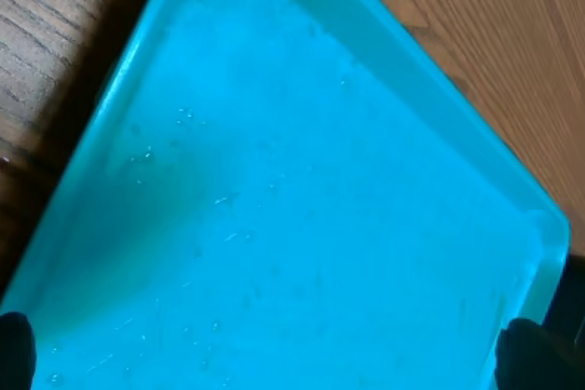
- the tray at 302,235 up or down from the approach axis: down
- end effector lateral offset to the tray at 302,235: 1.5 cm to the right
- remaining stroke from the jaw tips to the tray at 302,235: 9.4 cm
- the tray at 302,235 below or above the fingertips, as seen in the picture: above
